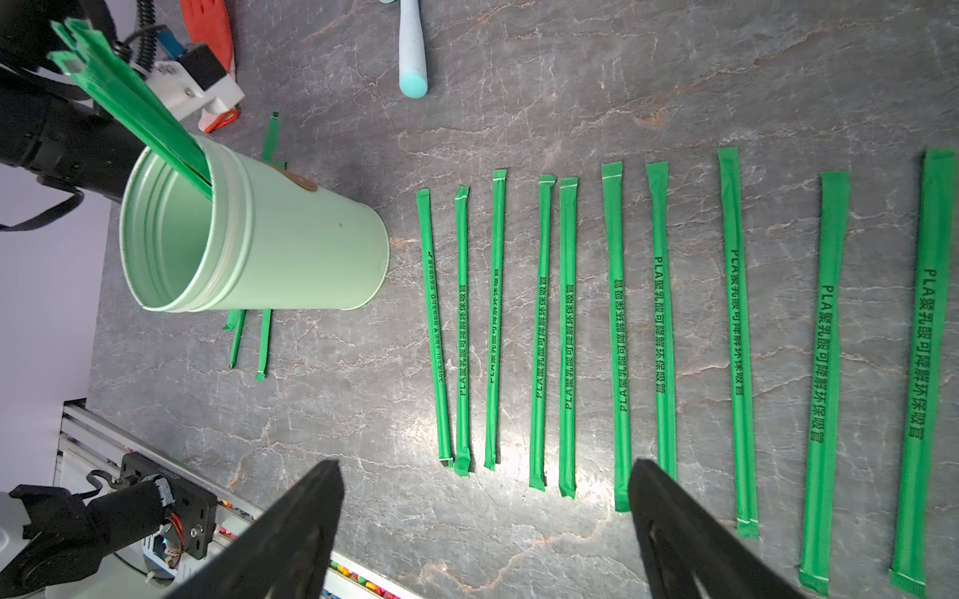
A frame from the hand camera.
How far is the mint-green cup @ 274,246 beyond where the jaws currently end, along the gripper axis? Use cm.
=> 14.9
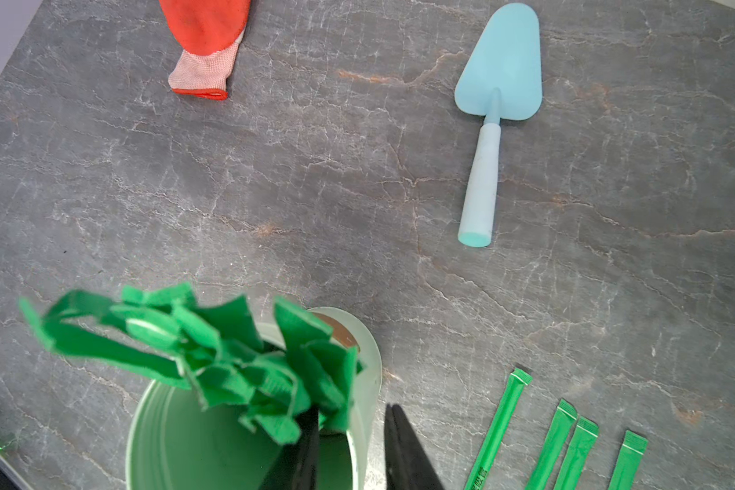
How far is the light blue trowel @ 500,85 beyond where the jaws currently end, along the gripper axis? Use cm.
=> 24.1
